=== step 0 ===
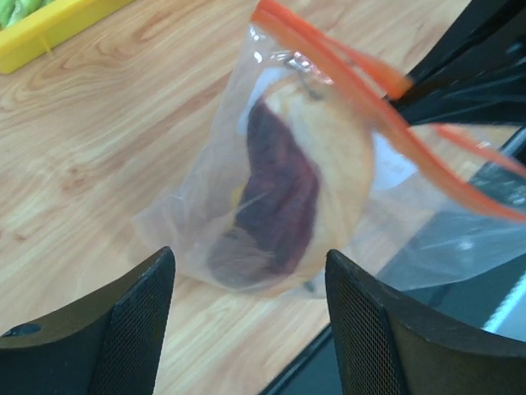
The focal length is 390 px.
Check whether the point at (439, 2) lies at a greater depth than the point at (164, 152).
Yes.

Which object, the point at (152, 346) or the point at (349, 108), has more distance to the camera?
The point at (349, 108).

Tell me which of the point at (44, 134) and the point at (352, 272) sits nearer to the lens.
The point at (352, 272).

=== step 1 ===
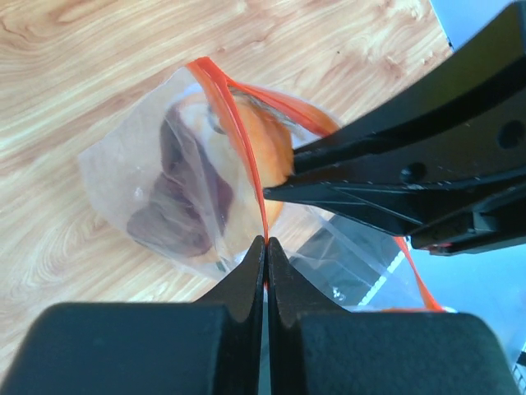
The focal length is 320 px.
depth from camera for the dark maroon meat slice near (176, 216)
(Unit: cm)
33.2cm.

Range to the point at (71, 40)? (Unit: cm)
31.5cm.

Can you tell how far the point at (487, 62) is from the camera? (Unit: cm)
9.4cm.

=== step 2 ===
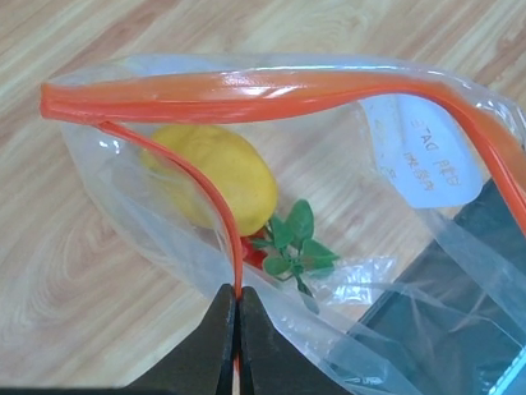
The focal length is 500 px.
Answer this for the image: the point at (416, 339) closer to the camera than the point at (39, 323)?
No.

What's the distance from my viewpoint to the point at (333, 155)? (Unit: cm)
37.6cm.

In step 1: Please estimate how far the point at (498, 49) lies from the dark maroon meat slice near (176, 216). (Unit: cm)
29.6cm.

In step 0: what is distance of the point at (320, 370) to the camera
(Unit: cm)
37.9cm.

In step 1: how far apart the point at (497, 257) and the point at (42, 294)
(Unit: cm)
73.8cm.

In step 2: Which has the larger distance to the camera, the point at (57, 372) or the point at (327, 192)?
The point at (327, 192).

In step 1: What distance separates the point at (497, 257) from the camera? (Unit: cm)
62.2cm.

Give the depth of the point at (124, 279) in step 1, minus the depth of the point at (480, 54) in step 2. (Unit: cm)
-9.6cm.

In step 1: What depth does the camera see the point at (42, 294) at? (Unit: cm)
29.8cm.

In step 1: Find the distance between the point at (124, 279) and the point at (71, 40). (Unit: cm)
24.6cm.

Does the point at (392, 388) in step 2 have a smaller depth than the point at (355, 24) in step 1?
Yes.

